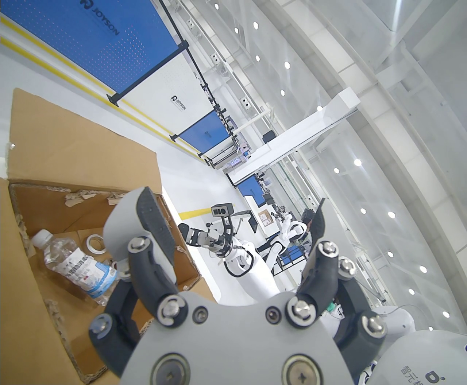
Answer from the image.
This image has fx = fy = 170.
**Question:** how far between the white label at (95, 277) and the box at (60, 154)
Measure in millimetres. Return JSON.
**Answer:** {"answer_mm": 220}

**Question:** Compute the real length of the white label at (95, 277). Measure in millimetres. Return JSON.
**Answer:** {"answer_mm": 89}

